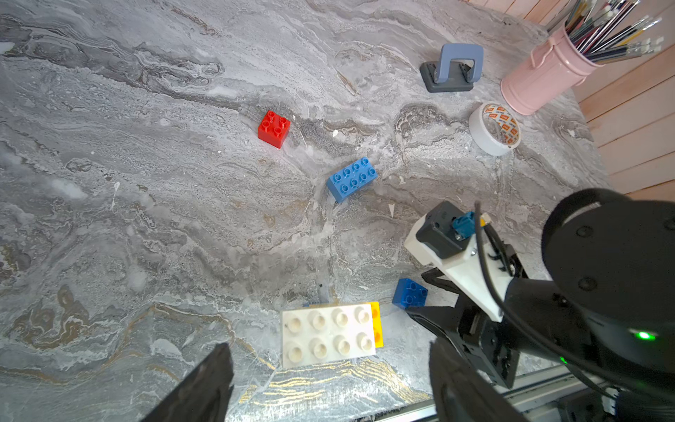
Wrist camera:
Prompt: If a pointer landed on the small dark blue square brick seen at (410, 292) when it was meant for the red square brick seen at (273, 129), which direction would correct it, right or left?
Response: Left.

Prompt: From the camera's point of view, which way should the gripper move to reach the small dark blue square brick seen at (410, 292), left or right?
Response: Right.

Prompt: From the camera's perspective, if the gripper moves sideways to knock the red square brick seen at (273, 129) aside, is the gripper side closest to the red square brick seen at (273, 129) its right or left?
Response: Left.

